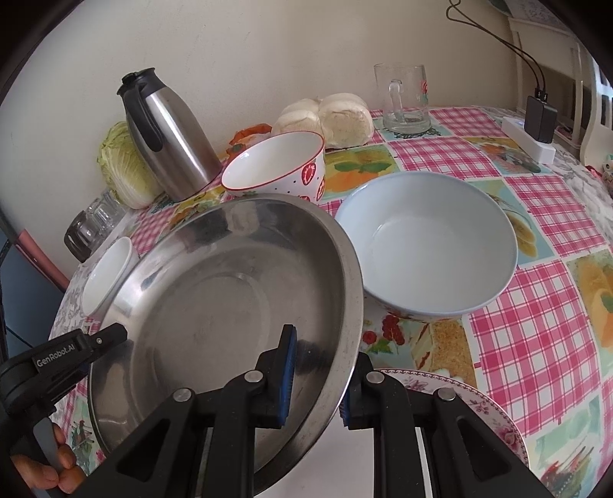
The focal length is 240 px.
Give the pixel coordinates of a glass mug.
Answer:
[404, 98]

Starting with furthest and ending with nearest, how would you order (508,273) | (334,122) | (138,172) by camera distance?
(138,172), (334,122), (508,273)

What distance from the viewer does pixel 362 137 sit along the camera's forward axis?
11.52 inches

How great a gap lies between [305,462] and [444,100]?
2.158 ft

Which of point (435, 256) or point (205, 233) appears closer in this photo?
point (435, 256)

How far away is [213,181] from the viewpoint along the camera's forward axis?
0.39 m

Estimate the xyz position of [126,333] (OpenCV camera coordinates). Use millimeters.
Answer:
(-165, 56, 157)

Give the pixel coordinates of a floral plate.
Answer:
[494,421]

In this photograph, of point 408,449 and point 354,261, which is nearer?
point 408,449

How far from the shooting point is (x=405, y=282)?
0.14 metres

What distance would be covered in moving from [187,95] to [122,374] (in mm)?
559

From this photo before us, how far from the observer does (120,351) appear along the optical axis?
0.15 metres

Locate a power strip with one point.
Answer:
[531,140]

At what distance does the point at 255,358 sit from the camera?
13.4 cm

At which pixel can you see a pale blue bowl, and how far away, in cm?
(429,245), 14.8 cm

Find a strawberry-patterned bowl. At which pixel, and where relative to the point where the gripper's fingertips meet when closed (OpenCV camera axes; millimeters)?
(276, 167), offset (-44, -166, 146)

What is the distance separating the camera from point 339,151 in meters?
0.31

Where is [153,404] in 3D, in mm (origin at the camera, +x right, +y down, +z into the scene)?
(-125, 106, 133)

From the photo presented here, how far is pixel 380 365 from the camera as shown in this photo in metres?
0.14

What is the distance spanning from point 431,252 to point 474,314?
0.06 m

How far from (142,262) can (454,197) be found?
0.28m

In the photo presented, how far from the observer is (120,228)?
0.44 meters
